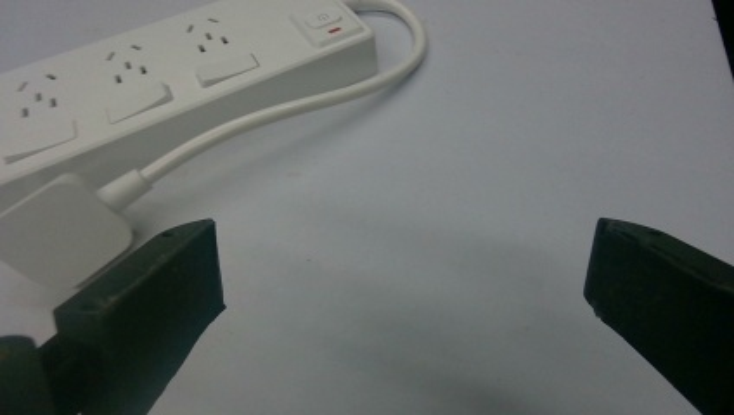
Question: Depth to the strip seen at (173, 70), please. I need it in cm.
Answer: Looks like 18.9 cm.

Question: Give a pixel on a plug, and its distance along the optical axis in cm.
Answer: (56, 229), 13.7 cm

Question: From the camera, how far is pixel (689, 25)? I need it in cm.
Answer: Around 21.8 cm.

